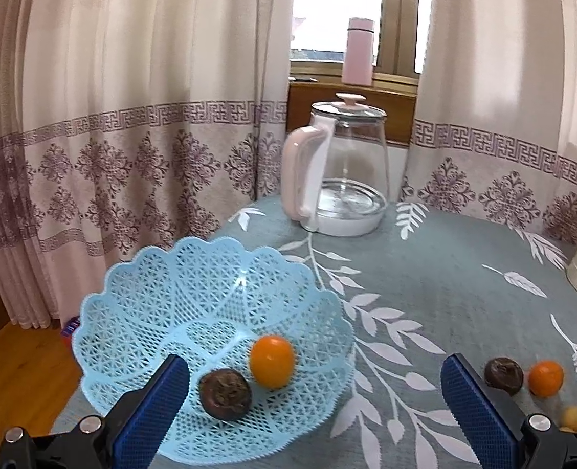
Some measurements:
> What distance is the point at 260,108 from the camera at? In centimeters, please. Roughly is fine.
Approx. 64 cm
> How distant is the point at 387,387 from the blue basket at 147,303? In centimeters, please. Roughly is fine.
Approx. 23 cm
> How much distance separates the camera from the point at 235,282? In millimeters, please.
Approx. 309 mm
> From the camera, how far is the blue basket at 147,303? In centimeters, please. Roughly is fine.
Approx. 27 cm
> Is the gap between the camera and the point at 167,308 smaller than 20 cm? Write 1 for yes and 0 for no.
0
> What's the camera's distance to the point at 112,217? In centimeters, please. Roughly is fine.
Approx. 75 cm
